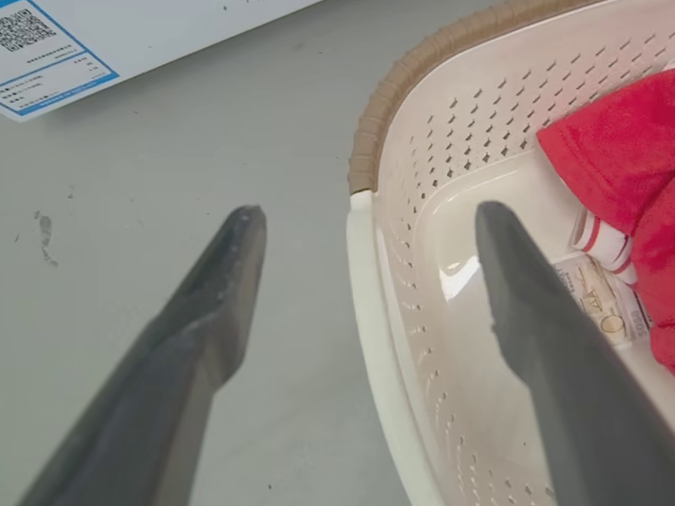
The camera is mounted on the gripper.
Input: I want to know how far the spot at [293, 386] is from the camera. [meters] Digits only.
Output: 0.358
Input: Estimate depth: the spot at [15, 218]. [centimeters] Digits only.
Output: 41.1
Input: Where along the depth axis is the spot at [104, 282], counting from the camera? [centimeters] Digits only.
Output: 39.2
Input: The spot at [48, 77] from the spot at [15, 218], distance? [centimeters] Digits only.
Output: 11.8
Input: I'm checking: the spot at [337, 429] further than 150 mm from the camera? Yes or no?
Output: yes
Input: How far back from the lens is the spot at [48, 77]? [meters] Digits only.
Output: 0.350
